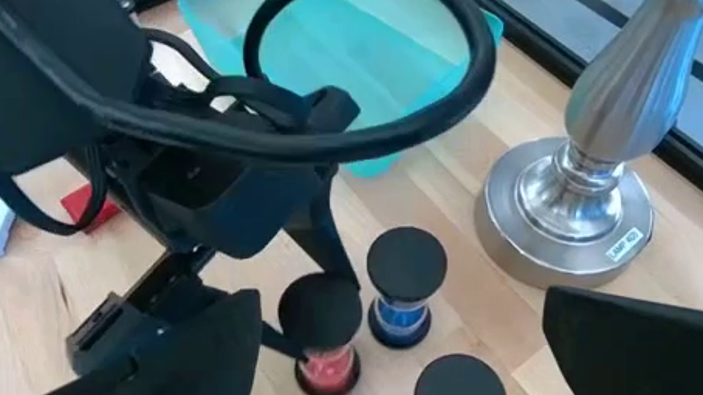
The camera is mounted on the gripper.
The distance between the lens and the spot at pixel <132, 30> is 14.8 cm.
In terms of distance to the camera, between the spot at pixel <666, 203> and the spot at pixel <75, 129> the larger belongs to the spot at pixel <666, 203>.
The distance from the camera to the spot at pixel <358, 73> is 51.4 cm.
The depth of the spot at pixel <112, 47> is 14.4 cm.
